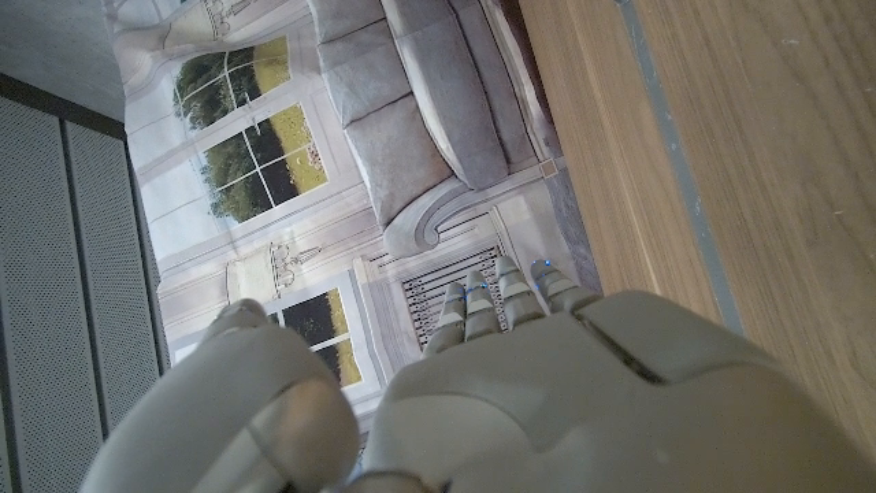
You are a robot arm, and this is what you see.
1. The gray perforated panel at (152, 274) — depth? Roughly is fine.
Roughly 123 centimeters.
